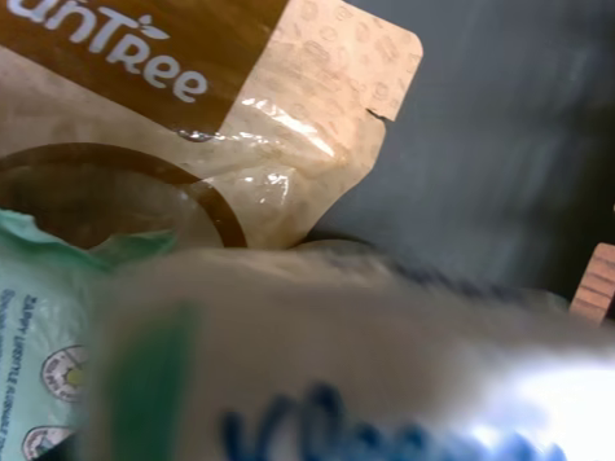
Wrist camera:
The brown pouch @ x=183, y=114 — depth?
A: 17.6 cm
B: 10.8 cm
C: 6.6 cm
B
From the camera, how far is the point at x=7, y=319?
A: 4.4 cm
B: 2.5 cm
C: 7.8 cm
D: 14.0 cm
C
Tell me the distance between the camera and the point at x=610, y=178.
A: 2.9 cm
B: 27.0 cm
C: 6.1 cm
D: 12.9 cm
D
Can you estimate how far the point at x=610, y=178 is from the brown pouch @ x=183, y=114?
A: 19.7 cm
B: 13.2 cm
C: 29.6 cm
B
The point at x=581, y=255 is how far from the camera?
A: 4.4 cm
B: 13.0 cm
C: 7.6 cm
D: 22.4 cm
B
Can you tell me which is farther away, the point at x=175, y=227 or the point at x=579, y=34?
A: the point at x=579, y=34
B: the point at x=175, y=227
A
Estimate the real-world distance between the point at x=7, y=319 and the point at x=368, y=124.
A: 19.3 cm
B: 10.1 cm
B
